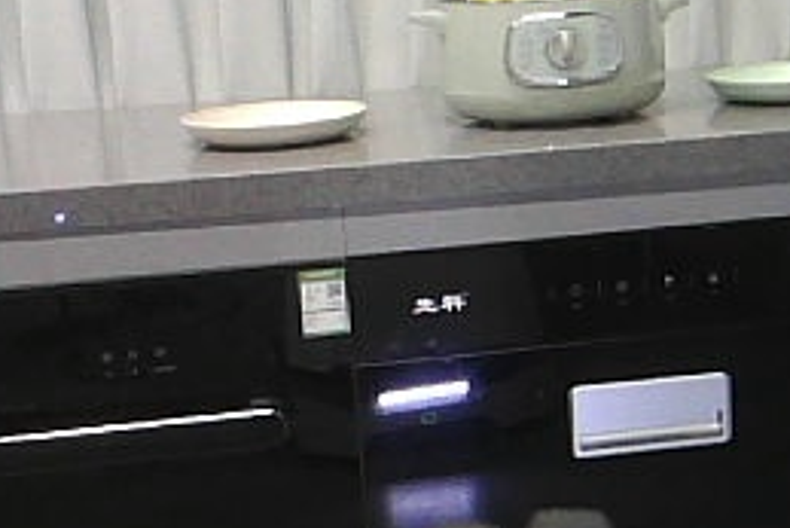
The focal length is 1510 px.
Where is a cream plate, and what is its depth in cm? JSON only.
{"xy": [248, 123], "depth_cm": 164.3}
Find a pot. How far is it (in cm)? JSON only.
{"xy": [559, 59], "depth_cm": 151.0}
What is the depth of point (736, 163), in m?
1.459
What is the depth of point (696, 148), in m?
1.449
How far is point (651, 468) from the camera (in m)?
1.529
